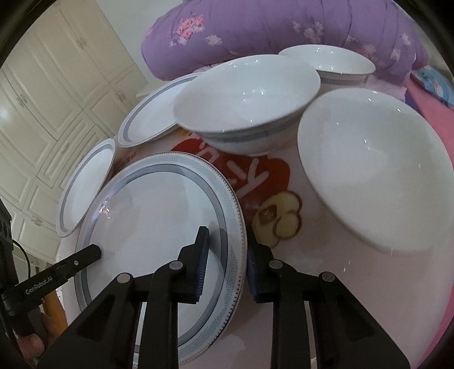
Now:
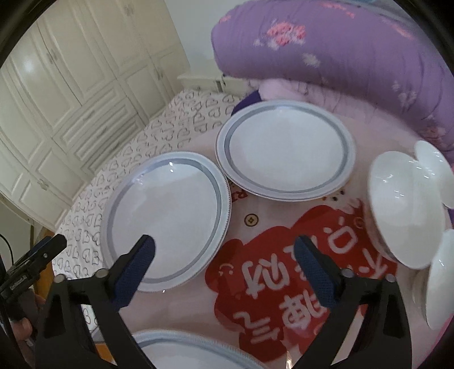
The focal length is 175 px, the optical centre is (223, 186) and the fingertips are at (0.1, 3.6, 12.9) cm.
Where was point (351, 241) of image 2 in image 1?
[212, 157]
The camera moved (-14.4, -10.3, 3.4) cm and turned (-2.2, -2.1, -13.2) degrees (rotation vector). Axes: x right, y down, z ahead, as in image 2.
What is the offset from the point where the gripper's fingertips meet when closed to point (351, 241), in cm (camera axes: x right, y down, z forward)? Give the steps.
Same point in image 1: (212, 157)
Lens distortion: too large to triangulate
Depth by eye ~ 15.3 cm
Right of the camera ~ 14.7 cm
Down from the camera ~ 6.3 cm
From the fingertips = (right, down, depth) - fingertips = (14.7, 6.3, 15.3) - (0.1, 3.6, 12.9) = (14.6, 2.7, 2.4) cm
Would closing now pinch that exact spot? no
